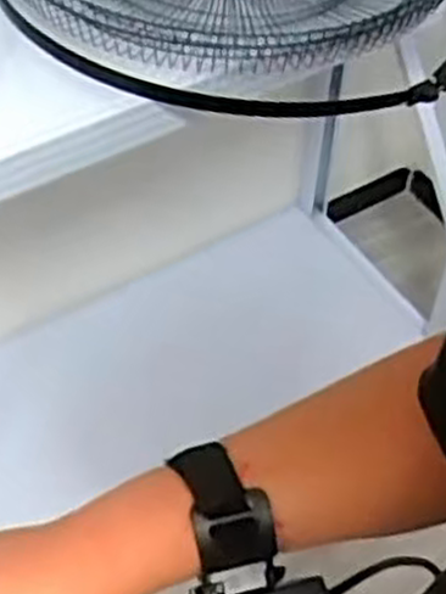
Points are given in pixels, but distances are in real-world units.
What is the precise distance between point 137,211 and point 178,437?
1.459ft

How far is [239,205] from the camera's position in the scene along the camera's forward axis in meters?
1.791

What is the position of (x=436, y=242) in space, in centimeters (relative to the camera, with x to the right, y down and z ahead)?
(44.5, -11.4, 196.7)

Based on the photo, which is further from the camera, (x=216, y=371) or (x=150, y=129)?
(x=216, y=371)

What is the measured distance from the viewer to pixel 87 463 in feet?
5.756

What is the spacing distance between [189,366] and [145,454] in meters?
0.191

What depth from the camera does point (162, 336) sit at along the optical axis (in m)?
1.718

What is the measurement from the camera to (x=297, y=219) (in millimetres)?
1735

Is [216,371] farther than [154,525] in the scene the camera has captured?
Yes

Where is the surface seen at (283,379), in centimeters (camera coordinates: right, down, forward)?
(11.6, 15.7, 182.9)

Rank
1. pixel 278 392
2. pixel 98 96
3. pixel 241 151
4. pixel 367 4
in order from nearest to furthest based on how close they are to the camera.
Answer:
1. pixel 98 96
2. pixel 367 4
3. pixel 241 151
4. pixel 278 392

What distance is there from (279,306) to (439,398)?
1.346 metres

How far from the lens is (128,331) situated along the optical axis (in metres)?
1.694

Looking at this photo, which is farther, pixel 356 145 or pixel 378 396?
pixel 356 145

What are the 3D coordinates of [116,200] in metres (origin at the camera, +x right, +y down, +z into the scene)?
(-0.188, -0.171, 1.645)

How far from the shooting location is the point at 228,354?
1.772 metres

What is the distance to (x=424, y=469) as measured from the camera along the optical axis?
43.9 centimetres

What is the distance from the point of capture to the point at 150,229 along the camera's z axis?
175.2 cm

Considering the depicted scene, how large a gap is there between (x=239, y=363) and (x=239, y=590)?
1344 mm

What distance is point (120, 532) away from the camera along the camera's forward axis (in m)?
0.418

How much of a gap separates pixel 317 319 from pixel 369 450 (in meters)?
1.345

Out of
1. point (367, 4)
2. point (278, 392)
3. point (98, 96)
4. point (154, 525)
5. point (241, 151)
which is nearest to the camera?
point (154, 525)

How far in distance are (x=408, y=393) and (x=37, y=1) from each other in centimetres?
57.0
